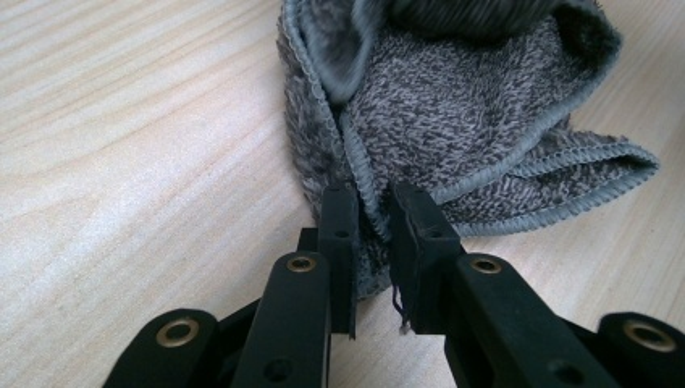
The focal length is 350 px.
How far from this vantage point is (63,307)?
0.305ft

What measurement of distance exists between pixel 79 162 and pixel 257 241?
0.200 feet

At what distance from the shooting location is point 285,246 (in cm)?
10.9

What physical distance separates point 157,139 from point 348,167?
0.216ft

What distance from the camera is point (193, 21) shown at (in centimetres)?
13.7

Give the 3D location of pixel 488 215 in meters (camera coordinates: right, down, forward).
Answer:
(0.043, 0.007, 0.103)

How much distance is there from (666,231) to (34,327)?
0.699 ft

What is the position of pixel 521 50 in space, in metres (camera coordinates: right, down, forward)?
(0.065, -0.051, 0.125)

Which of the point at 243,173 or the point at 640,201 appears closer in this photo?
the point at 243,173

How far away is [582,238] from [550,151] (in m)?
0.045

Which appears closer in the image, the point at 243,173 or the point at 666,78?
the point at 243,173

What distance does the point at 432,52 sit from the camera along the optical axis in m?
0.128

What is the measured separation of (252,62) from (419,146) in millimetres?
74

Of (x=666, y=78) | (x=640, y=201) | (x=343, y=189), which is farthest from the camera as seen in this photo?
(x=666, y=78)

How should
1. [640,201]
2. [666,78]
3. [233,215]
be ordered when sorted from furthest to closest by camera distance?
[666,78]
[640,201]
[233,215]

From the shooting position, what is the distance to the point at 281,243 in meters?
0.109

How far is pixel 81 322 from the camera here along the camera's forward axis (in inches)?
3.63

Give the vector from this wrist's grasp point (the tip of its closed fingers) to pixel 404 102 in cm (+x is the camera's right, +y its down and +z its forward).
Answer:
(1.0, -3.6, 0.1)

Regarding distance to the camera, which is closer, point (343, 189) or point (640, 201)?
point (343, 189)

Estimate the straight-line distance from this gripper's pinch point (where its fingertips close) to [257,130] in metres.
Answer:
0.051

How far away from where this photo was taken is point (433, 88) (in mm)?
119

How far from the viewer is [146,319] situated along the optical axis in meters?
0.095

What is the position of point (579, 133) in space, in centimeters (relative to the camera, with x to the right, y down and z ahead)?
(7.5, -1.9, 10.9)

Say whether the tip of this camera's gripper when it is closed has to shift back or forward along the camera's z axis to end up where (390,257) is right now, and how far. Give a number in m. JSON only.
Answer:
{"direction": "back", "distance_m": 0.020}

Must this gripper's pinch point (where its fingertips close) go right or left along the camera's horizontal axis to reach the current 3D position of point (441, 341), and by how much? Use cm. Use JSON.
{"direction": "right", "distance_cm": 2.0}

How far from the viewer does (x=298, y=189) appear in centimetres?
11.3
